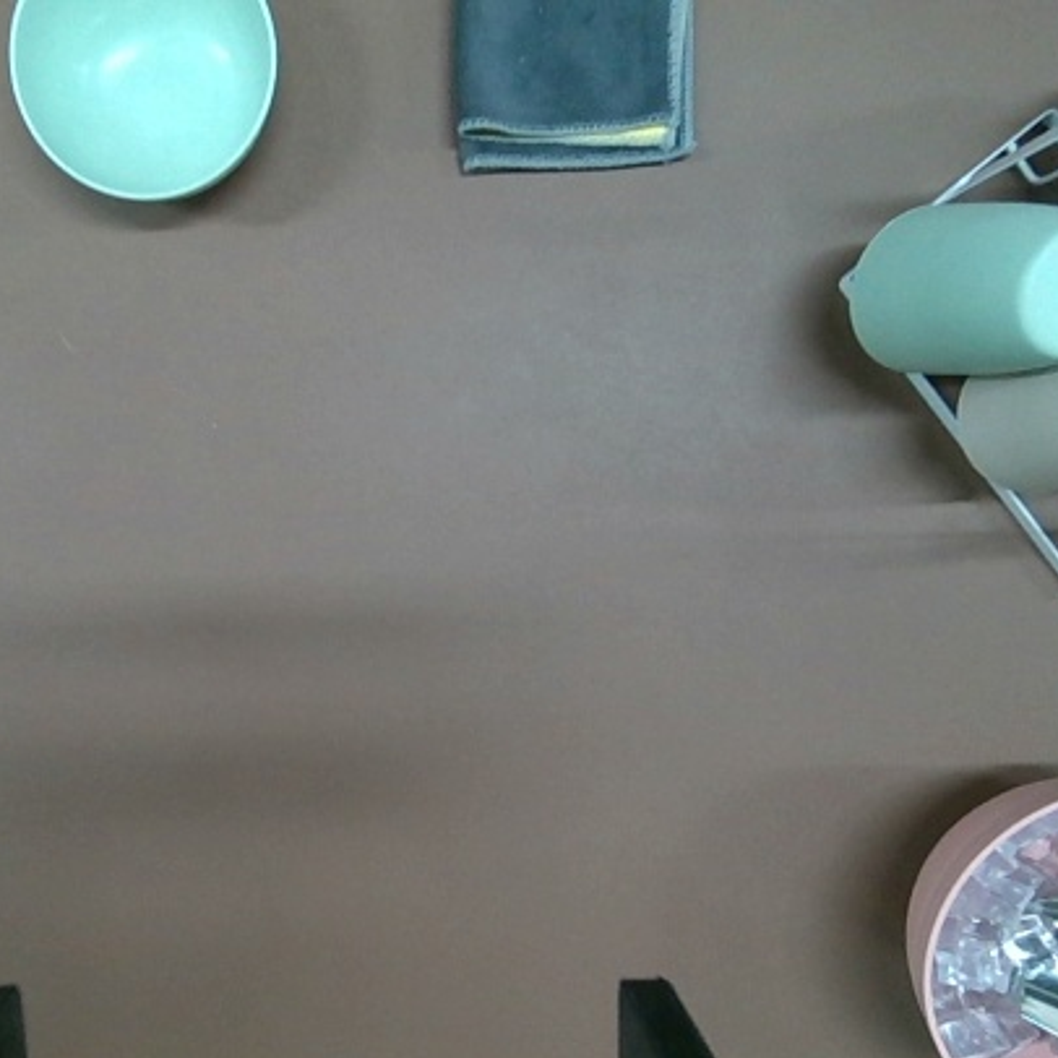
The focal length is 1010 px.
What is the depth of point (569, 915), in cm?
60.8
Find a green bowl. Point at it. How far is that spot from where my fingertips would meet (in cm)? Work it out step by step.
Where the fingertips would meet: pixel (325, 996), depth ~ 16.4 cm
Green bowl: pixel (139, 92), depth ~ 54.3 cm
Forward = object depth - fingertip depth = 54.3 - 16.4 = 37.9 cm
Right of the fingertips ~ -12.6 cm
Down from the fingertips ~ -35.1 cm
Total distance = sqrt(forward**2 + right**2 + down**2) = sqrt(37.9**2 + (-12.6)**2 + (-35.1)**2) = 53.2 cm
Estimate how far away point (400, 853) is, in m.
0.610
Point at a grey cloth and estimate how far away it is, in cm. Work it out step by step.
Location: (569, 84)
Edges: (457, 85), (691, 85)
Apparent size = 691 - 457 = 234 px
Actual size ~ 12.3 cm
Depth = focal length * actual size / apparent size = 1010 * 12.3 / 234 = 53.1 cm
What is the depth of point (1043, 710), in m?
0.569
